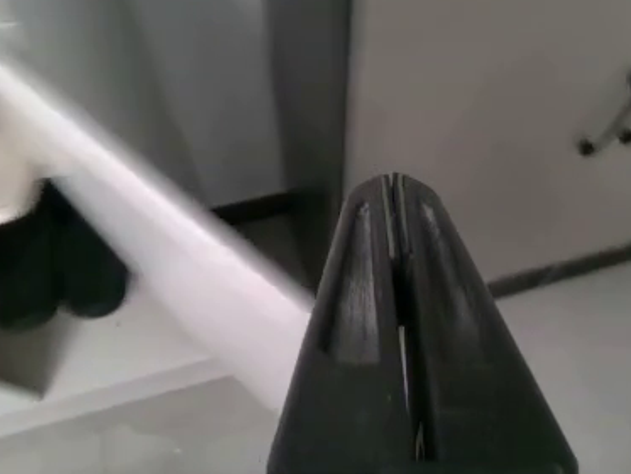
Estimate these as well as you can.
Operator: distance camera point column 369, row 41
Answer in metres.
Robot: Point column 369, row 41 sits about 0.342 m away.
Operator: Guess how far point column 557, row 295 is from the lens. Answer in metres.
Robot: About 1.105 m from the camera.
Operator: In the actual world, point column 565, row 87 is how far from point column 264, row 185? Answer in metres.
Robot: Roughly 0.693 m in a straight line.
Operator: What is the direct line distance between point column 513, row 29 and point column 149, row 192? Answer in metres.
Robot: Around 0.270 m.
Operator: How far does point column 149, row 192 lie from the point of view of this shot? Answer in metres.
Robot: Roughly 0.241 m.
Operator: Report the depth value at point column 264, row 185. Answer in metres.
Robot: The depth is 1.070 m.
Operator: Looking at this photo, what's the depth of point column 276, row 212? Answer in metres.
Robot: Maybe 1.161 m.
